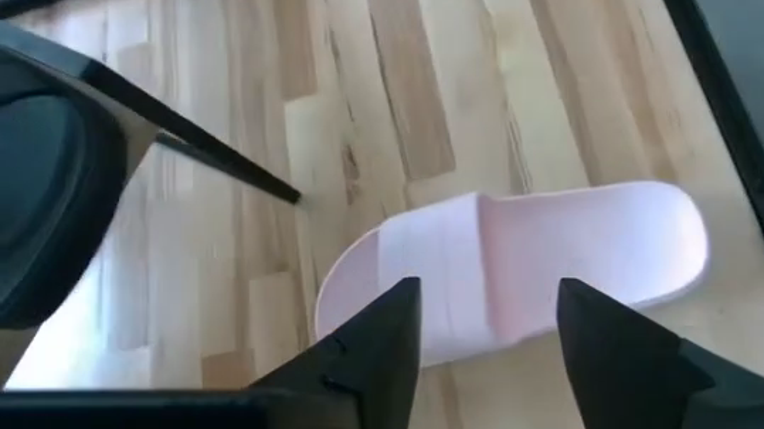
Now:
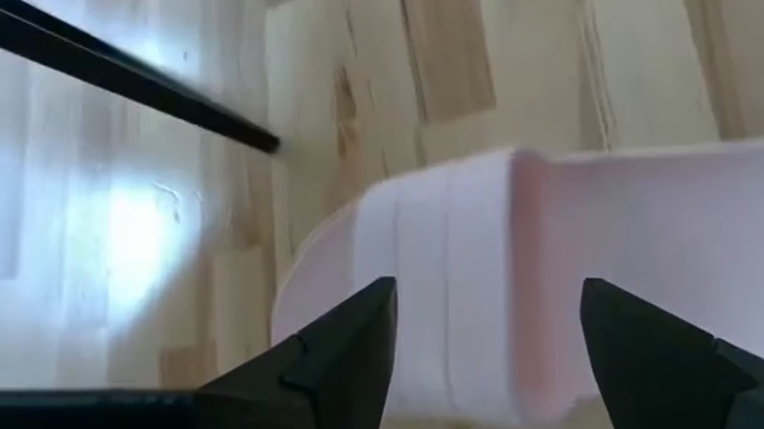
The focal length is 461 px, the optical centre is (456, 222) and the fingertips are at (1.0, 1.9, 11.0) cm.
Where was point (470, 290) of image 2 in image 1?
[461, 274]
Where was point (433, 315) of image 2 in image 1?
[439, 291]
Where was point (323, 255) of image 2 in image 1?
[350, 269]
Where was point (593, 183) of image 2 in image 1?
[522, 212]
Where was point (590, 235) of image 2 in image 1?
[523, 242]
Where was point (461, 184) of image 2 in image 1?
[448, 215]
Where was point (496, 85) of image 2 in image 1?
[456, 156]
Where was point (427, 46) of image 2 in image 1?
[409, 131]
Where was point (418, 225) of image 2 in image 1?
[423, 242]
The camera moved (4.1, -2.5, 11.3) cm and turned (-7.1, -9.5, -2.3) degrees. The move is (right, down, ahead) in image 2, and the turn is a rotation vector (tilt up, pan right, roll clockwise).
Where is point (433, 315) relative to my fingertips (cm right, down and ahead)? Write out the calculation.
In image 1: (439, 291)
Lens distortion: small
Without the rotation = (439, 291) rotated by (7.1, 9.5, 2.3) degrees = (514, 234)
Disparity in x = 514 − 433 = 81 px
Pixels from centre = 514 − 456 = 58 px
Depth = (focal length × move right − pixels from centre × move ahead) / disparity = (461 × 4.1 − 58 × 11.3) / 81 = (1890.1 − 655.4) / 81 = 1234.7 / 81 = 15.2 cm
Right of the camera = (x − centre x) × depth / focal length = (433 − 456) × 15.2 / 461 = -0.8 cm
Down from the camera = (y − centre y) × depth / focal length = (315 − 222) × 15.2 / 461 = 3.1 cm
From the fingertips = (right, down, depth) − fingertips = (-0.8, 3.1, 15.2) − (1.0, 1.9, 11.0) = (-1.8, 1.2, 4.2) cm
Between the fingers? no
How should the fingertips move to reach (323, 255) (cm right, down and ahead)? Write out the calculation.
In image 1: (350, 269)
Lens distortion: small
Without the rotation = (350, 269) rotated by (7.1, 9.5, 2.3) degrees = (428, 209)
Disparity in x = 428 − 323 = 105 px
Pixels from centre = 428 − 456 = -28 px
Depth = (focal length × move right − pixels from centre × move ahead) / disparity = (461 × 4.1 − (-28) × 11.3) / 105 = (1890.1 − (-316.4)) / 105 = 2206.5 / 105 = 21.0 cm
Right of the camera = (x − centre x) × depth / focal length = (323 − 456) × 21.0 / 461 = -6.1 cm
Down from the camera = (y − centre y) × depth / focal length = (255 − 222) × 21.0 / 461 = 1.5 cm
From the fingertips = (right, down, depth) − fingertips = (-6.1, 1.5, 21.0) − (1.0, 1.9, 11.0) = (-7.1, -0.4, 10.0) cm
Between the fingers? no
